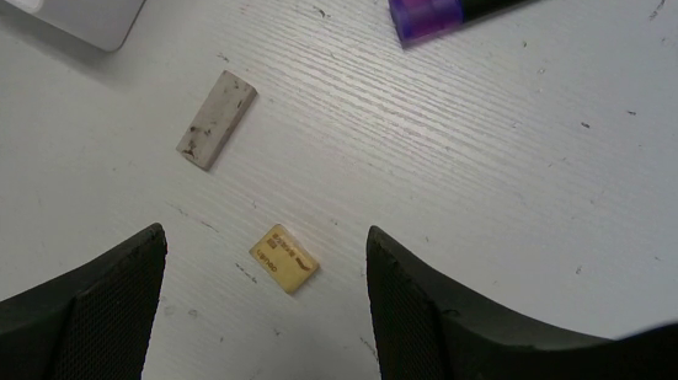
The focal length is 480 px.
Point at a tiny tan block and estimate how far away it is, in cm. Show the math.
Location: (279, 255)
Opposite edges: (263, 238), (305, 280)
Span in pixels = sqrt((305 - 263)**2 + (280 - 238)**2) = 59 px
Real span ~ 3.2 cm
Distance from the camera = focal length * real span / span in pixels = 480 * 3.2 / 59 = 26.0 cm
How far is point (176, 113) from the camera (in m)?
0.288
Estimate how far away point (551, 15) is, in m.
0.249
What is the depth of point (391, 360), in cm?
11.2
